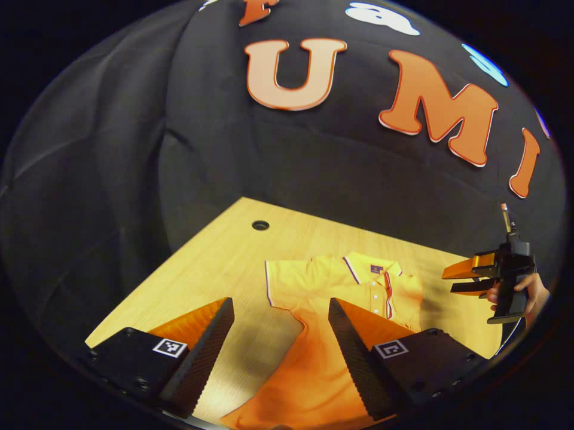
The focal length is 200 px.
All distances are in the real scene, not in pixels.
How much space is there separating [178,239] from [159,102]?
2.178ft

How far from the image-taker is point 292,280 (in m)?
0.424

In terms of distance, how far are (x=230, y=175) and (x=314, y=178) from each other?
1.010 feet

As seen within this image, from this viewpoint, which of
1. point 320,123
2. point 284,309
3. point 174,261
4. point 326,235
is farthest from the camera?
point 326,235

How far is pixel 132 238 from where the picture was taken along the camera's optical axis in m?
0.557

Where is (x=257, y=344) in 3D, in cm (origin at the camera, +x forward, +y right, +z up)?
(27.1, -5.2, -26.8)

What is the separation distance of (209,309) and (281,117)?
1.967 ft

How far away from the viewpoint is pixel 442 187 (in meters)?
0.463

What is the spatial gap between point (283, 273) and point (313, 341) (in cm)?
20.0

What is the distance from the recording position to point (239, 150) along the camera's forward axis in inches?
25.15

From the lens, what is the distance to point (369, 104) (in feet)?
1.356

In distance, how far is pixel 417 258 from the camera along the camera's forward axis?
53.4 cm

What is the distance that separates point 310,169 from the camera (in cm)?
61.8

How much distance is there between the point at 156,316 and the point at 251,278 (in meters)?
0.244

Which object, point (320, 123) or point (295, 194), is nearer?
point (320, 123)

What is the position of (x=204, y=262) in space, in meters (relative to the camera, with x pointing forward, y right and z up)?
(0.433, -0.206, -0.134)

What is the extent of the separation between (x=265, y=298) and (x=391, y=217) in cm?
51.9

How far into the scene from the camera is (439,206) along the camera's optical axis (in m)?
0.505

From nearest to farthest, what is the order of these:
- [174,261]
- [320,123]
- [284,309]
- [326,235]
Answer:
[284,309] → [174,261] → [320,123] → [326,235]

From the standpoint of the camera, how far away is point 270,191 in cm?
71.8

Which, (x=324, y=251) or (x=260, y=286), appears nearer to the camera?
(x=260, y=286)

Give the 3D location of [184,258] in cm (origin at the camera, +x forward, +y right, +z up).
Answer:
(43.0, -26.3, -12.7)

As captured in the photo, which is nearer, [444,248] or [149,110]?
[149,110]
